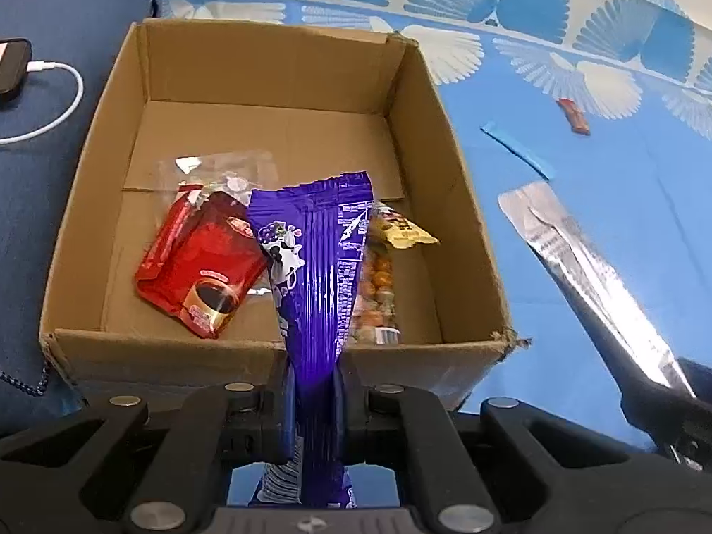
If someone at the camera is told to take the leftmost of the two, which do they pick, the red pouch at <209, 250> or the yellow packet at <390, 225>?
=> the red pouch
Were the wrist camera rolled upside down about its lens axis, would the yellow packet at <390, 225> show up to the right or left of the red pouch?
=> left
